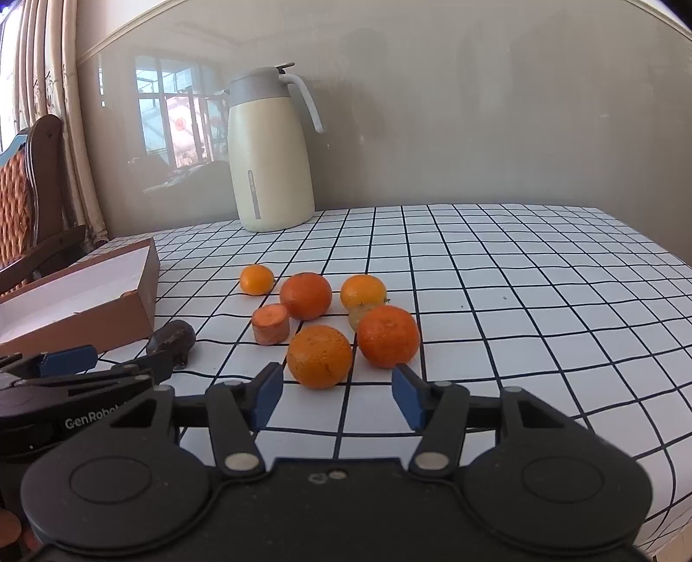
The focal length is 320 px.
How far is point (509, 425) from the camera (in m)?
0.07
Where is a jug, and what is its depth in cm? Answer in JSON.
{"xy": [267, 153], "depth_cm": 45.1}
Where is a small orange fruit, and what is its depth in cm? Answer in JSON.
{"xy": [306, 293], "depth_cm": 25.2}
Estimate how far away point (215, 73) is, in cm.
51.0
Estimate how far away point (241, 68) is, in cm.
50.1
